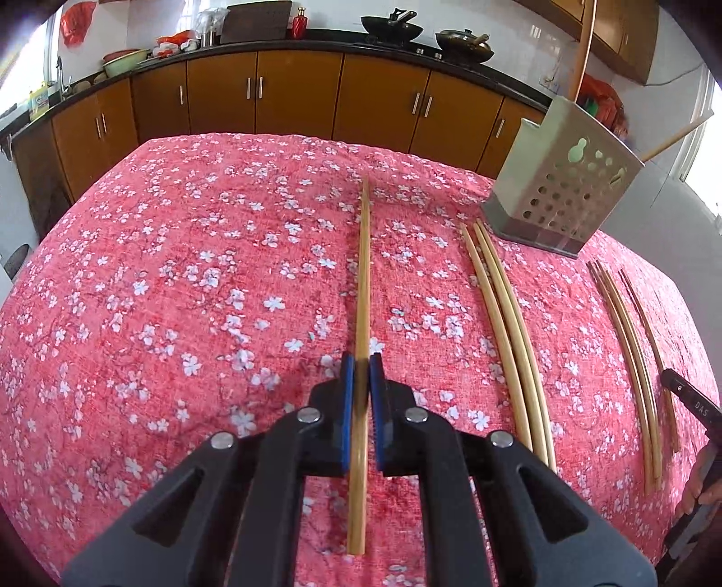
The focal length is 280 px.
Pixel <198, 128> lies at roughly 1018mm from the camera.
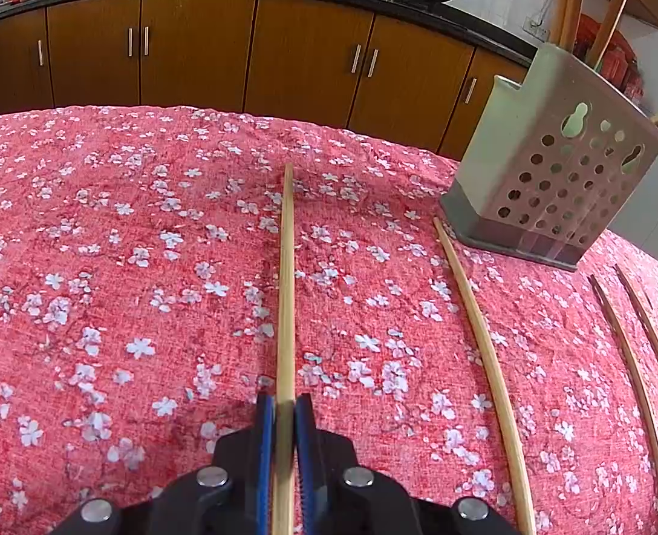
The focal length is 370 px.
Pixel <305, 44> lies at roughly 1053mm from the camera.
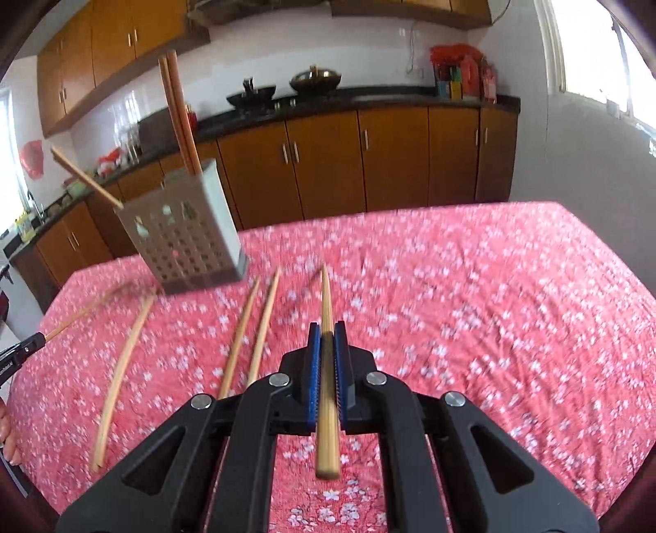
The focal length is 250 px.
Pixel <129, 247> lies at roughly 1381mm from the camera.
